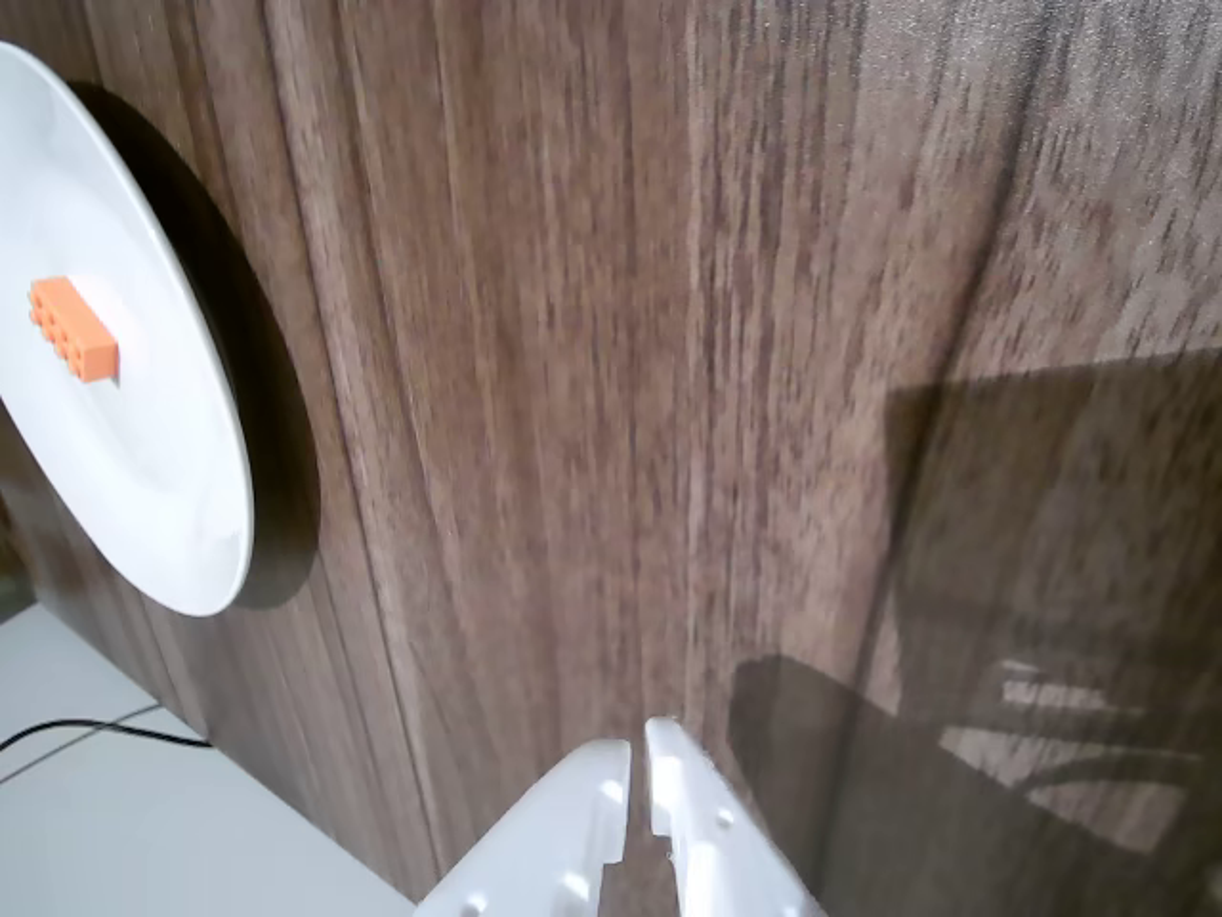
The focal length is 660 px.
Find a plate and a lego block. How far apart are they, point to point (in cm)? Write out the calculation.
Plate: pixel (170, 480), depth ≈ 23.2 cm
Lego block: pixel (75, 329), depth ≈ 21.3 cm
Difference in the image plane ≈ 5.2 cm
Depth difference = 23.2 - 21.3 = 1.9 cm
Total distance = sqrt(difference in the image plane^2 + depth difference^2) = sqrt(5.2^2 + 1.9^2) = 5.5 cm
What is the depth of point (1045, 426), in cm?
8.8
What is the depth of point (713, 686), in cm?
13.8
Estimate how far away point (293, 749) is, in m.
0.293
